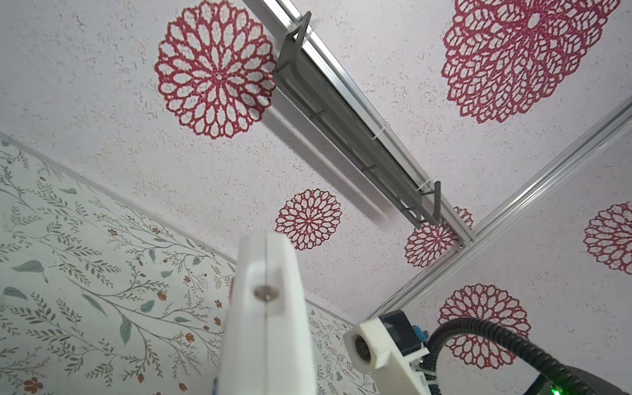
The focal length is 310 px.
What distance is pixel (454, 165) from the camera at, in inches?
32.6 inches

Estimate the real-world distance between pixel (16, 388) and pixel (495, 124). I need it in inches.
37.1 inches

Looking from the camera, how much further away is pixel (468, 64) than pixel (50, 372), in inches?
17.6 inches

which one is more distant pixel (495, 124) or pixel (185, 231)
pixel (495, 124)

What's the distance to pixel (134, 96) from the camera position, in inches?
19.4 inches

